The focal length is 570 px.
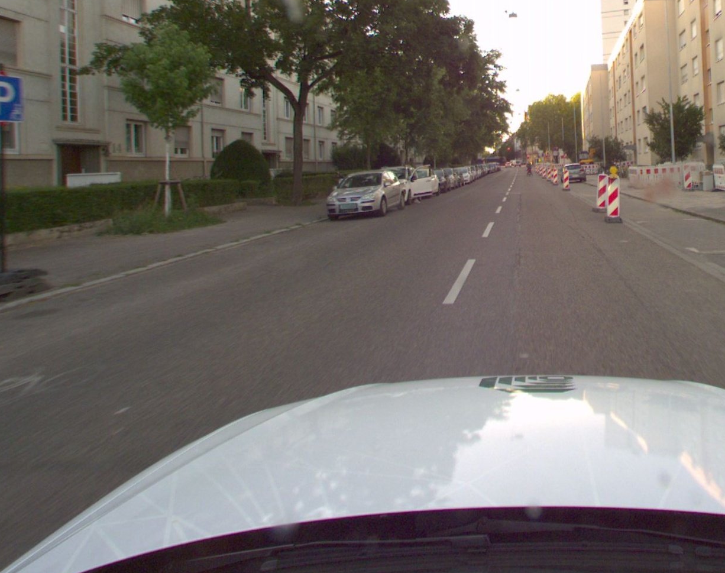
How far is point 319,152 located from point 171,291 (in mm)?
44758

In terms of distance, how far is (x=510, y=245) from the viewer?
10759mm

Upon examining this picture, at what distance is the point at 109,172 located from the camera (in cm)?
2768

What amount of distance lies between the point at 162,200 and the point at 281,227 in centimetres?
400

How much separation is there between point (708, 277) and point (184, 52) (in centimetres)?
1498

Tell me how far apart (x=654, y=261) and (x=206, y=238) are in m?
10.6

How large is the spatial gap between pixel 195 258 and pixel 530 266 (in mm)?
6549

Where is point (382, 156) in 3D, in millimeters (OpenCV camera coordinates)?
(1801, -11395, 52418)

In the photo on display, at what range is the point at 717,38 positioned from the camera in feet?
98.1

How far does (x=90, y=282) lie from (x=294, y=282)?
11.4 ft

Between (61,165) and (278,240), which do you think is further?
(61,165)

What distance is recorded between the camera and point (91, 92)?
2659 cm

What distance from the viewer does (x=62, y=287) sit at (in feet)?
31.8

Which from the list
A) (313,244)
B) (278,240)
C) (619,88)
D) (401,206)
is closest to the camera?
(313,244)

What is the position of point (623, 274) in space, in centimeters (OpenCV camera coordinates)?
(354, -8, 743)

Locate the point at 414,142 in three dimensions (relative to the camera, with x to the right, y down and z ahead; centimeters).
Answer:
(433, -1173, 4804)

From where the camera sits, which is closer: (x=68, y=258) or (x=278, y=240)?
(x=68, y=258)

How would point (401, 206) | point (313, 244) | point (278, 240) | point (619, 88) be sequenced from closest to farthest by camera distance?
point (313, 244) < point (278, 240) < point (401, 206) < point (619, 88)

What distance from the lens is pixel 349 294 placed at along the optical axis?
7293 mm

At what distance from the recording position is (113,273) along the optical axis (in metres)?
10.8

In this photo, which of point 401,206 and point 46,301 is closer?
point 46,301

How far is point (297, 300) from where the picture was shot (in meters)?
7.19

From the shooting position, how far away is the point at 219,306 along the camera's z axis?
722cm
